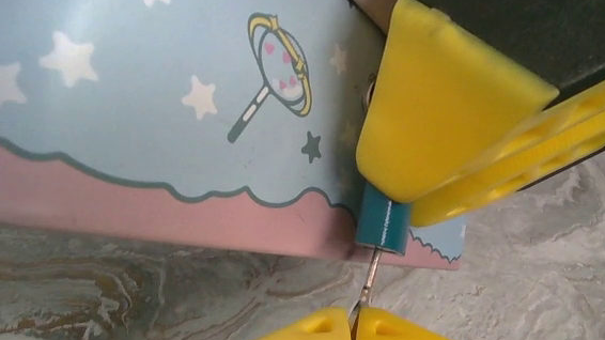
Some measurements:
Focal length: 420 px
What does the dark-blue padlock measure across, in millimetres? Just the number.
12
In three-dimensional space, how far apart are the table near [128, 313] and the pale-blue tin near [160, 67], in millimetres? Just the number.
159
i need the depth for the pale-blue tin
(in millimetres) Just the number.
62
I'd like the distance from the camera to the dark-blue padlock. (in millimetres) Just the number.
91
